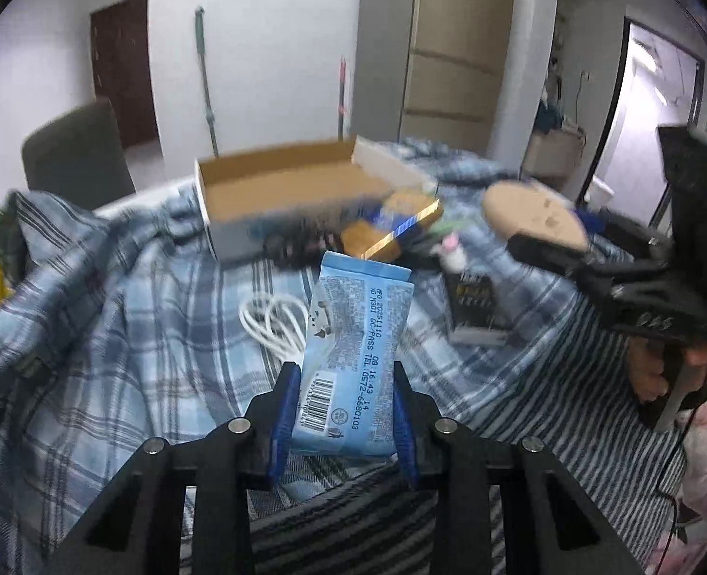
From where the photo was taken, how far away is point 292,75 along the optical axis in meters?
1.087

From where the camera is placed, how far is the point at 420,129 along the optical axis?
104.2cm

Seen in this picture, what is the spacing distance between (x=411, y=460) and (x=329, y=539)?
100mm

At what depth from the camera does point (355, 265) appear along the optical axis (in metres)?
0.124

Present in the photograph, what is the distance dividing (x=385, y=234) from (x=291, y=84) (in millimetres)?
1310

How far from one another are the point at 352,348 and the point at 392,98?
3.938 feet

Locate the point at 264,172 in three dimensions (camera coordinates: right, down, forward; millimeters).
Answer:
(-126, -166, 387)

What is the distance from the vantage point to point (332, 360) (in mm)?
106

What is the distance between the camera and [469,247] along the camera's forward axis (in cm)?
30.9

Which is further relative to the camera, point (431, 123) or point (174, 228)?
point (431, 123)

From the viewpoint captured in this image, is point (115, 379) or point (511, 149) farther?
point (511, 149)

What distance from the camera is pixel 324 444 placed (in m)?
0.093

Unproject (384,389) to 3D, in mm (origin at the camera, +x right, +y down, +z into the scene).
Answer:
(12, 37, 103)

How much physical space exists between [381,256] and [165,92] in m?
1.328

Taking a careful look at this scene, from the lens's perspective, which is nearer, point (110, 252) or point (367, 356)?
point (367, 356)

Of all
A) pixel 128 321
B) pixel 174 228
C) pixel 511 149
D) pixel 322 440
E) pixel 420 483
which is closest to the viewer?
pixel 420 483

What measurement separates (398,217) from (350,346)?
161 millimetres

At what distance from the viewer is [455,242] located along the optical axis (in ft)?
0.869

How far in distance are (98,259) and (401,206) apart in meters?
0.274

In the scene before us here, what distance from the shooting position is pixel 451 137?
3.677 feet

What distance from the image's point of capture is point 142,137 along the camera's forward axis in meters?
2.631

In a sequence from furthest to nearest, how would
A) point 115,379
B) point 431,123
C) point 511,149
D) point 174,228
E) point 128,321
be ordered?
1. point 511,149
2. point 431,123
3. point 174,228
4. point 128,321
5. point 115,379

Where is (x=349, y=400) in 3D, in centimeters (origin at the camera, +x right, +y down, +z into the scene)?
(-0.1, 4.0, 9.9)
